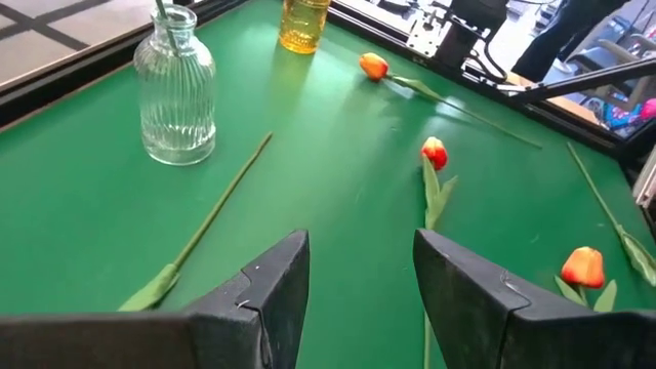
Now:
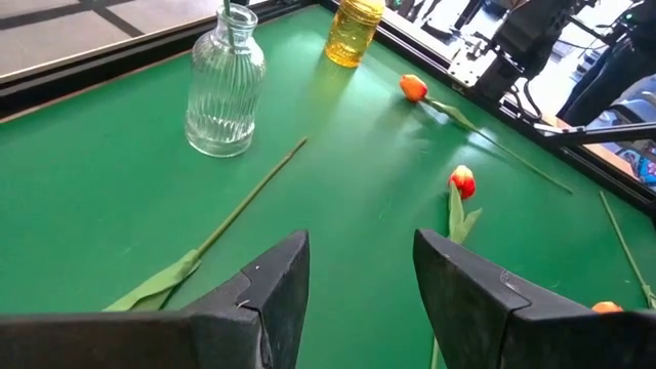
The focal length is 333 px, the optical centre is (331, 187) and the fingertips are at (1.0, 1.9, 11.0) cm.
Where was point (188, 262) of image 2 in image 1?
[165, 278]
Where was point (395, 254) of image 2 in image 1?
[378, 238]
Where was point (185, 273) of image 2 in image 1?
[163, 289]
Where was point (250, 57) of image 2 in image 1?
[196, 58]
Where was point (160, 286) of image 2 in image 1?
[141, 305]
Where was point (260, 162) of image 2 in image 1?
[228, 164]
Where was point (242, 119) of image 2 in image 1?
[200, 123]
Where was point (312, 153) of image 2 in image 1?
[280, 147]
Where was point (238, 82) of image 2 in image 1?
[187, 85]
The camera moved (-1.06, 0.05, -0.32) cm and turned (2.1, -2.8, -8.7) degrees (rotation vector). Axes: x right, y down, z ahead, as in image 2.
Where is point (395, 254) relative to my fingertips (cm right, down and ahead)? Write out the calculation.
In image 1: (378, 238)
Lens distortion: small
Without the rotation = (378, 238) rotated by (-2.1, 2.8, 8.7) degrees = (386, 259)
Shift in x = 386 - 395 = -9 px, too small to triangulate
Estimated depth ~ 32.7 cm
Right of the camera = (x - centre x) * depth / focal length = (395 - 331) * 32.7 / 333 = 6.3 cm
Down from the camera = (y - centre y) * depth / focal length = (254 - 187) * 32.7 / 333 = 6.6 cm
From the fingertips = (right, down, depth) - fingertips = (6.3, 6.6, 32.7) - (1.0, 1.9, 11.0) = (5.3, 4.7, 21.7) cm
Between the fingers? no
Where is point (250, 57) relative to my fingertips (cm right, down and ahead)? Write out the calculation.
In image 1: (196, 58)
Lens distortion: small
Without the rotation = (196, 58) rotated by (-2.1, 2.8, 8.7) degrees = (236, 57)
Shift in x = 236 - 250 = -14 px
Pixels from centre = 236 - 331 = -95 px
Depth = (focal length * move right - pixels from centre * move ahead) / shift = (333 * (-1.06) - (-95) * (-0.32)) / (-14) = (-352.98 - 30.4) / (-14) = -383.38 / (-14) = 27.4 cm
Right of the camera = (x - centre x) * depth / focal length = (250 - 331) * 27.4 / 333 = -6.7 cm
Down from the camera = (y - centre y) * depth / focal length = (57 - 187) * 27.4 / 333 = -10.7 cm
From the fingertips = (right, down, depth) - fingertips = (-6.7, -10.7, 27.4) - (1.0, 1.9, 11.0) = (-7.7, -12.6, 16.4) cm
Between the fingers? no
